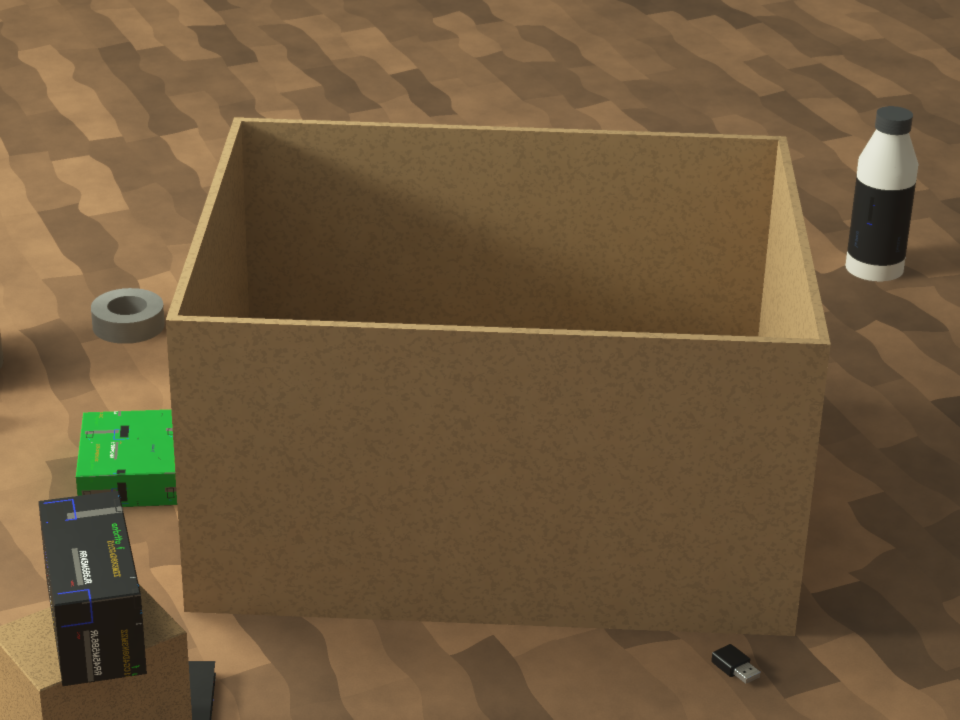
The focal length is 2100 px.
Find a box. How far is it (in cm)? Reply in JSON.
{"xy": [92, 588], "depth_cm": 112.8}
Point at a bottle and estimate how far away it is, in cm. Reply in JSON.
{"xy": [883, 199], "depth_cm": 175.6}
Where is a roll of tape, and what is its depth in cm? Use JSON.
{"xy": [127, 315], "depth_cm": 167.8}
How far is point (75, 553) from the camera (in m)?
1.16
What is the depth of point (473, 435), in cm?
130.1
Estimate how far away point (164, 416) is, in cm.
153.2
